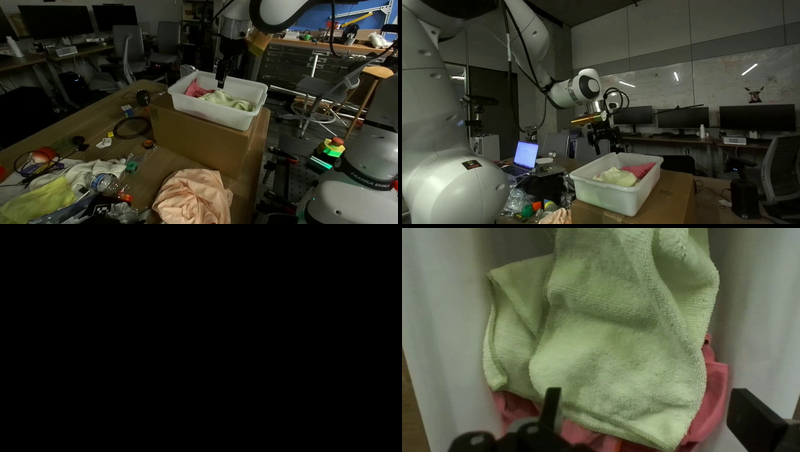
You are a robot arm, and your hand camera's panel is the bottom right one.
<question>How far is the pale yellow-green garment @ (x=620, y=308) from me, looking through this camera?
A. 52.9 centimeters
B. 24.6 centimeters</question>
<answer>B.</answer>
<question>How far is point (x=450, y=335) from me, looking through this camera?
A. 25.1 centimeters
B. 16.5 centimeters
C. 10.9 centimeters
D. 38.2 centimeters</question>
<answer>A.</answer>
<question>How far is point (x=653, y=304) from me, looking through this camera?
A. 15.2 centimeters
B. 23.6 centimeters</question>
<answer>B.</answer>
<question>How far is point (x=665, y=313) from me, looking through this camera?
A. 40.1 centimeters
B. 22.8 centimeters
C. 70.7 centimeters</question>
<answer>B.</answer>
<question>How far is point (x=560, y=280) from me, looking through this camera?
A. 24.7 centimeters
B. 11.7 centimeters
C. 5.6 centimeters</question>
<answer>A.</answer>
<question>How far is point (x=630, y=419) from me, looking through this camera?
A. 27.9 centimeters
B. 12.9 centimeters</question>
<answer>A.</answer>
